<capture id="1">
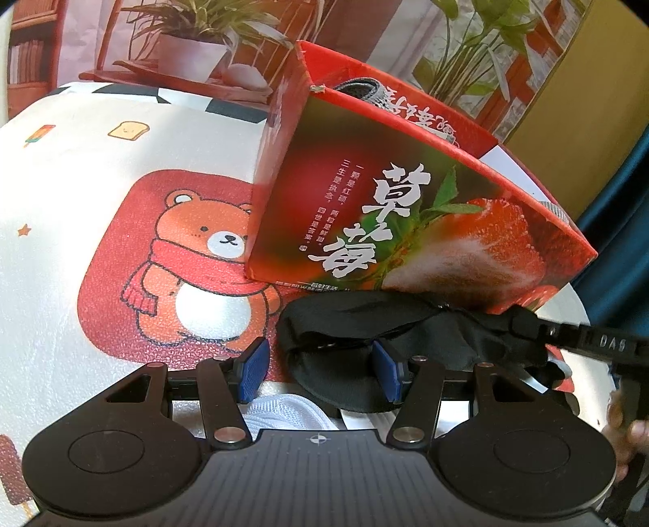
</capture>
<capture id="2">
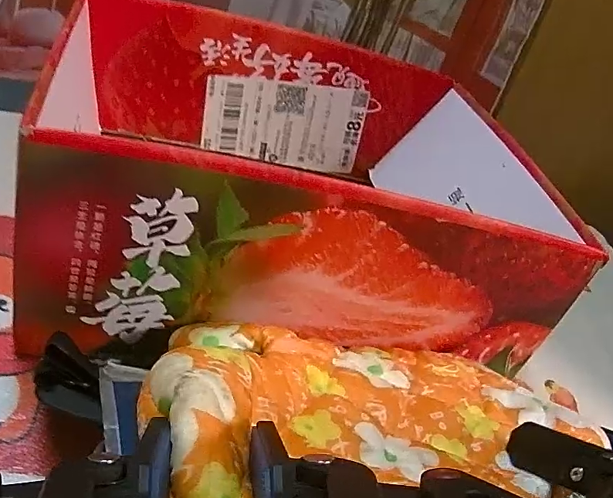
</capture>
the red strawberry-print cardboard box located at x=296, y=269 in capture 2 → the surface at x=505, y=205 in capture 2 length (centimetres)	18.7
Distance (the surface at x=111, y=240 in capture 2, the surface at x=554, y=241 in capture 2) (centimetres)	21.7
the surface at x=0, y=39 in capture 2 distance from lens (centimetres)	58.0
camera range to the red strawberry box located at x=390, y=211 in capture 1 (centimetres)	15.9
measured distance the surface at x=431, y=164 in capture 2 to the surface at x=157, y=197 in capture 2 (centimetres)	28.1
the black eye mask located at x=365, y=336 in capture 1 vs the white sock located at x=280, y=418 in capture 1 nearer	white sock
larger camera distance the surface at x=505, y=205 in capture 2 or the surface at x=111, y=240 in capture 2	surface at x=505, y=205 in capture 2
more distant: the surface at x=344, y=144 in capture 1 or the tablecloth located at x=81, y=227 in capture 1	tablecloth located at x=81, y=227 in capture 1
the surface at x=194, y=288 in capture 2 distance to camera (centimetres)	25.4
